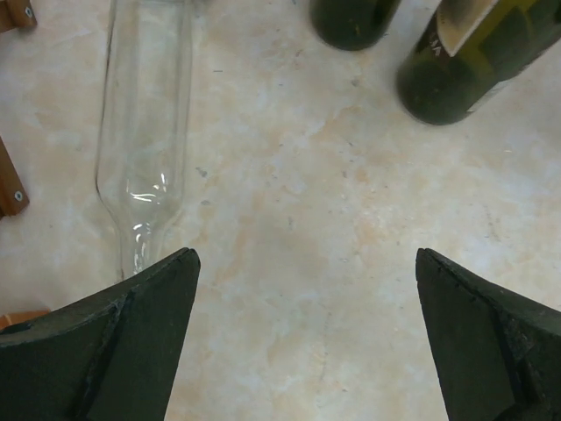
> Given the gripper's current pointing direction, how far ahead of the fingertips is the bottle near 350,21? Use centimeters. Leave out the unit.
23
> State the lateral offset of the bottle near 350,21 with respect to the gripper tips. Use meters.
0.03 right
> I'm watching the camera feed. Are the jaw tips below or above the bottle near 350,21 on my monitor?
below
